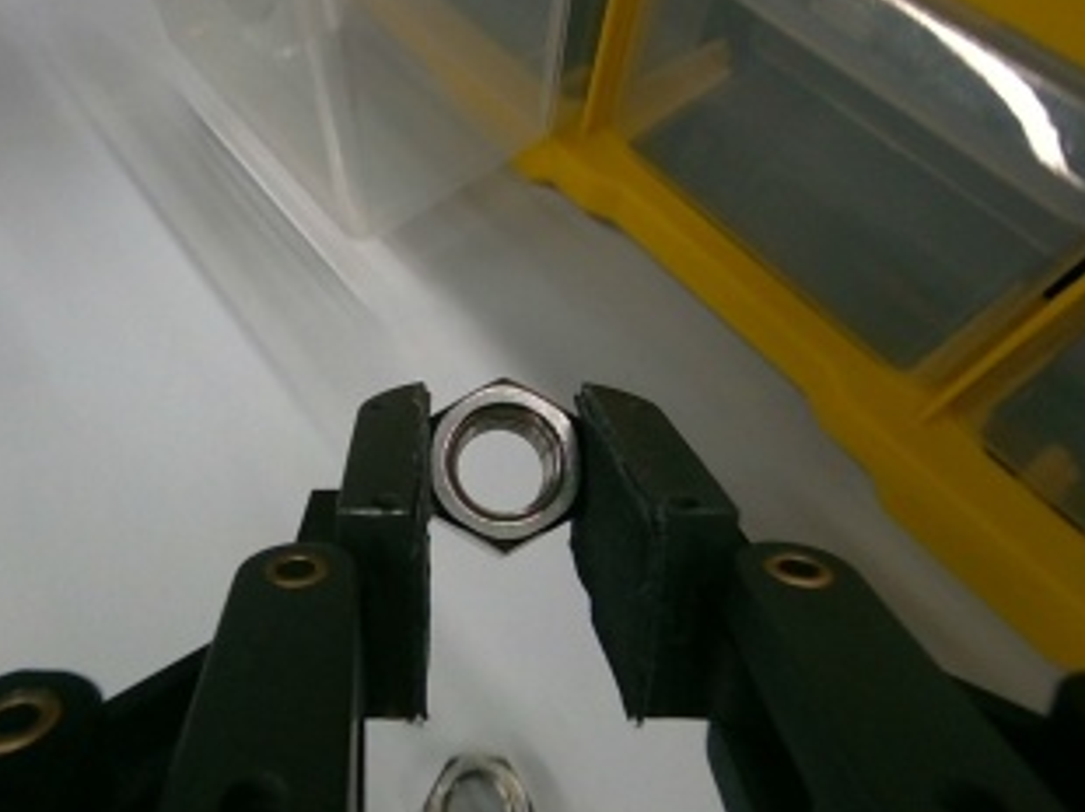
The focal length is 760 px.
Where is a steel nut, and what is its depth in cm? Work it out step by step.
Location: (470, 771)
Edges: (432, 789), (523, 789)
Apparent size = 523 - 432 = 91 px
Actual size: about 2.0 cm
Distance = focal length * actual size / apparent size = 760 * 2.0 / 91 = 16.7 cm
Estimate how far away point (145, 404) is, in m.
0.213
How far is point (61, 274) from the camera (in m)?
0.235
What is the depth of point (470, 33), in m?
0.175
